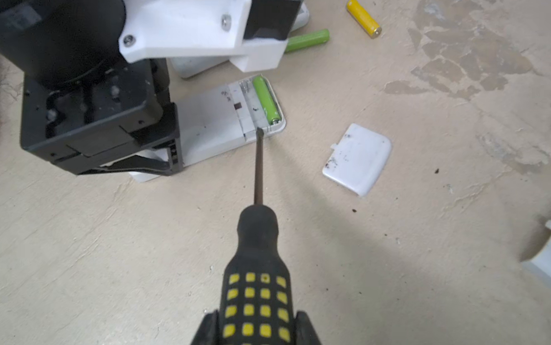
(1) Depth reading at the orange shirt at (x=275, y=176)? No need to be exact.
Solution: I don't see the orange shirt anywhere in the frame.
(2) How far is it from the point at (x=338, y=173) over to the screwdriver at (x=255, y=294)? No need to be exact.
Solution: 14 cm
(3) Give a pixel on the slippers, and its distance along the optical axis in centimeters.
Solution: I don't see the slippers anywhere in the frame.
